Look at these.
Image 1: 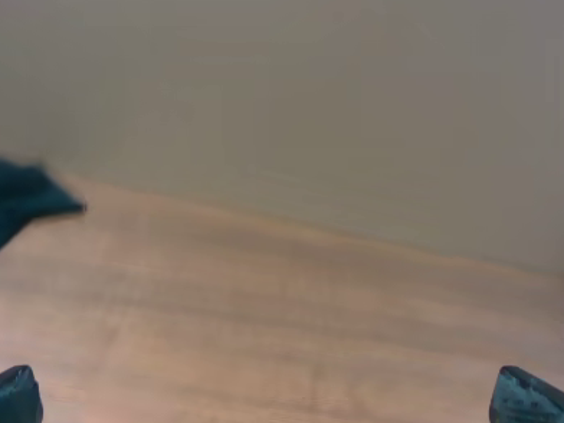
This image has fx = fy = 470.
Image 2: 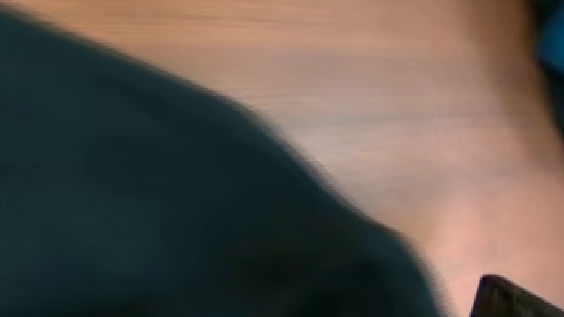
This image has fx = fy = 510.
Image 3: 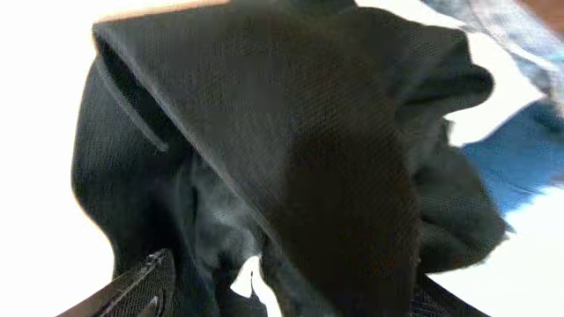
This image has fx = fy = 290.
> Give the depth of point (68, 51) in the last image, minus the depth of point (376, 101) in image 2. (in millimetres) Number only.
-93
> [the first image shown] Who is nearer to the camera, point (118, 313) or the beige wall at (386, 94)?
point (118, 313)
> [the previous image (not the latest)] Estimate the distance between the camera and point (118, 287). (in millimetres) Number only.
219
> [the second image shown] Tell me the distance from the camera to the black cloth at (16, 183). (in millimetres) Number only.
198
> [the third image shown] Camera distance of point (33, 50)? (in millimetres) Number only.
233
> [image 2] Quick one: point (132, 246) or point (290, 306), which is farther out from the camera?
point (290, 306)
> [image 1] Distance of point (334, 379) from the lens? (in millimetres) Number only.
383
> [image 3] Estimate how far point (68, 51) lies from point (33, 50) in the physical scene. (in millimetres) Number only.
24
